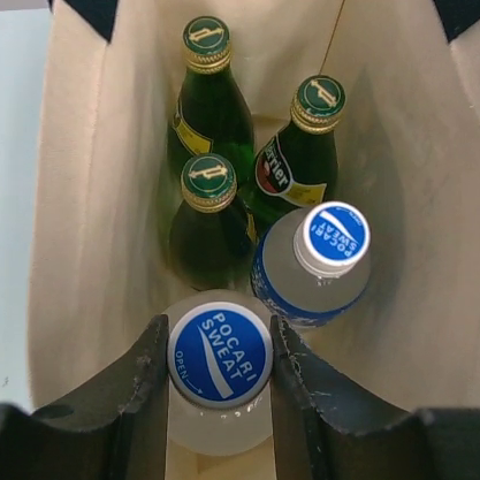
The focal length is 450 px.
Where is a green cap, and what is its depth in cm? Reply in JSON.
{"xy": [208, 174], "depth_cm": 22.0}
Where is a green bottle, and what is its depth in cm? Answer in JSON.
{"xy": [211, 234], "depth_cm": 27.0}
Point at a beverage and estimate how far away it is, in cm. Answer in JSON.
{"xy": [311, 269], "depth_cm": 20.6}
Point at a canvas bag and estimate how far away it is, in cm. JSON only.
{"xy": [439, 136], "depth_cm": 21.1}
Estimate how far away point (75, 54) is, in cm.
17.4
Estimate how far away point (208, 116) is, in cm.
28.7
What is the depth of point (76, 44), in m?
0.174
